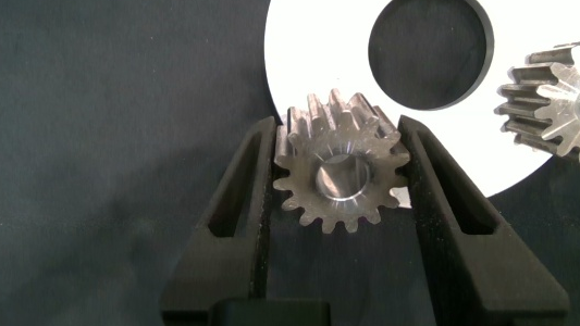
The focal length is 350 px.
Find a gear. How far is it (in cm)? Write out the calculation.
Position in the image: (343, 153)
Edges: (275, 152), (395, 171)
Span in the image = sqrt((395 - 275)^2 + (171 - 152)^2) = 121 px
Physical span: about 3.6 cm
Distance = focal length * physical span / span in the image = 350 * 3.6 / 121 = 10.4 cm
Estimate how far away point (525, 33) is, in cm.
13.7
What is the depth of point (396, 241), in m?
0.165
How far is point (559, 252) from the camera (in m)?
0.160
